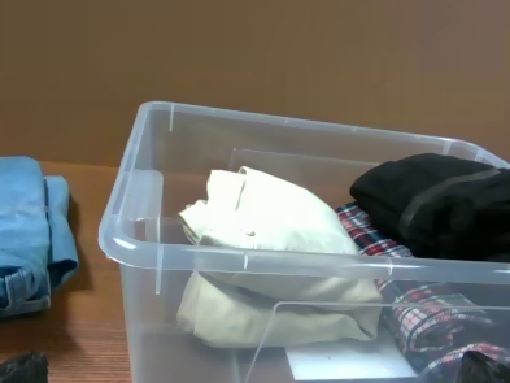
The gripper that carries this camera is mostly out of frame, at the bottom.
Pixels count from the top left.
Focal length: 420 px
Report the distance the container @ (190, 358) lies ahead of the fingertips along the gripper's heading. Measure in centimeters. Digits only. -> 12.3
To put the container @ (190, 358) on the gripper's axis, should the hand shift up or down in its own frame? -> down
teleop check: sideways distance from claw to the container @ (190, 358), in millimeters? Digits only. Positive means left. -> 40
